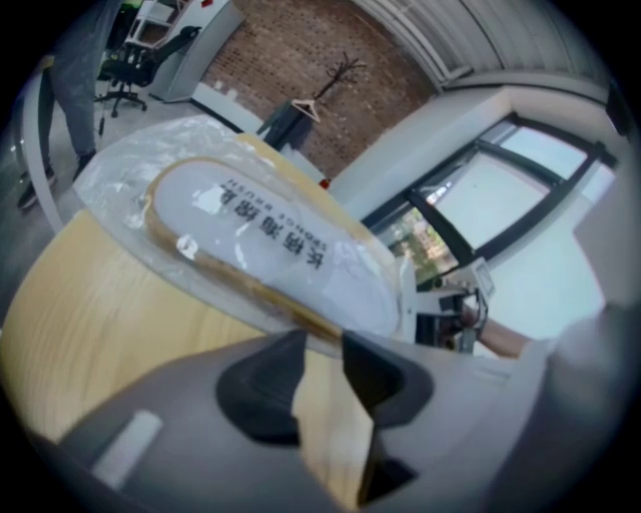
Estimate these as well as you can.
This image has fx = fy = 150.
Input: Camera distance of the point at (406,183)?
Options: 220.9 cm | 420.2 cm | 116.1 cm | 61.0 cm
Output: 116.1 cm
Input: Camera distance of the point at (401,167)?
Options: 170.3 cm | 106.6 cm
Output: 106.6 cm
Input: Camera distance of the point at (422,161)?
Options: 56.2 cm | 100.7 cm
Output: 100.7 cm
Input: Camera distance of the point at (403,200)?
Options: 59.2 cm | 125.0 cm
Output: 125.0 cm
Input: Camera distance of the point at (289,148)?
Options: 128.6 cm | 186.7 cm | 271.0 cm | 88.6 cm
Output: 186.7 cm
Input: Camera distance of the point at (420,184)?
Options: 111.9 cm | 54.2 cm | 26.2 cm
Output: 111.9 cm
